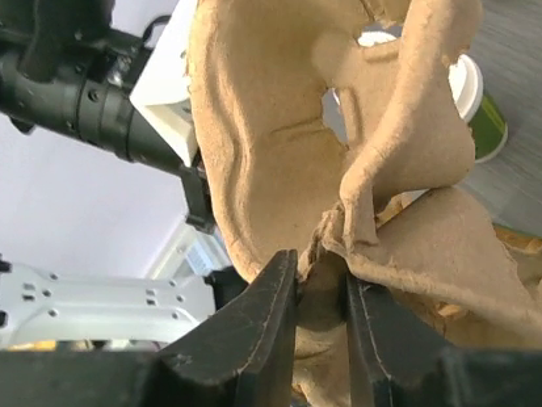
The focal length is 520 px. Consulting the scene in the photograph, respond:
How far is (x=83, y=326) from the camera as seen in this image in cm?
47.6

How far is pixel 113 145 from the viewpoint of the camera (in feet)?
0.838

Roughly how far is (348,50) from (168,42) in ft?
0.212

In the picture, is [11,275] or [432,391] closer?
[432,391]

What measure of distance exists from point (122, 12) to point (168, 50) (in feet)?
1.764

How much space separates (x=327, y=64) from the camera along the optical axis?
0.153 m

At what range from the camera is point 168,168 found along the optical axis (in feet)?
0.836

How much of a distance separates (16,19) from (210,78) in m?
0.123

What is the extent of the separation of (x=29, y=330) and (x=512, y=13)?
1.892ft

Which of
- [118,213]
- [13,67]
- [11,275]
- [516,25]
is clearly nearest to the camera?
[13,67]

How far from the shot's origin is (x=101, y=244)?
0.841 m

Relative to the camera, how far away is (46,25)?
220 millimetres

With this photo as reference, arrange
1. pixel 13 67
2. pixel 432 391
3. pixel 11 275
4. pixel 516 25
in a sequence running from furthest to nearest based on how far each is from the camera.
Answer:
pixel 516 25 > pixel 11 275 > pixel 13 67 > pixel 432 391

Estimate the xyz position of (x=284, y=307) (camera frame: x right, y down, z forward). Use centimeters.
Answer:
(0.3, 2.0, 9.9)

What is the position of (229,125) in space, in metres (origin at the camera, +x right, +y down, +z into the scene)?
(-0.012, -0.023, 0.152)

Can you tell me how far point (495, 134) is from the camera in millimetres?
491

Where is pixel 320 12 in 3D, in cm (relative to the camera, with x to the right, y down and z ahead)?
(1.4, -5.3, 14.2)

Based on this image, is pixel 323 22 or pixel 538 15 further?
pixel 538 15

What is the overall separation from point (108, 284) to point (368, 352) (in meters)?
0.460

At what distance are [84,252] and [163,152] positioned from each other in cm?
64.2

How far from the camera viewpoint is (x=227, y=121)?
151mm

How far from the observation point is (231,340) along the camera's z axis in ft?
0.274

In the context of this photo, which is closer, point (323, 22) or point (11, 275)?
point (323, 22)
